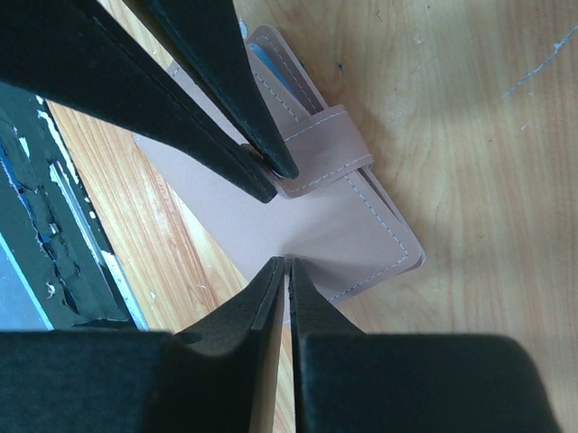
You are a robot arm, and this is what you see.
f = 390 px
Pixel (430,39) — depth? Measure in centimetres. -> 11.6 centimetres
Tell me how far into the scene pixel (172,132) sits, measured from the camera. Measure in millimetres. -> 74 millimetres
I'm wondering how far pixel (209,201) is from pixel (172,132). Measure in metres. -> 0.081 metres
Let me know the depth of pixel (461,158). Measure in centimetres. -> 12.5 centimetres
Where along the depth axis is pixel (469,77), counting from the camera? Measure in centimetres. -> 11.5 centimetres
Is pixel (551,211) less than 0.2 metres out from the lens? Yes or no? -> Yes
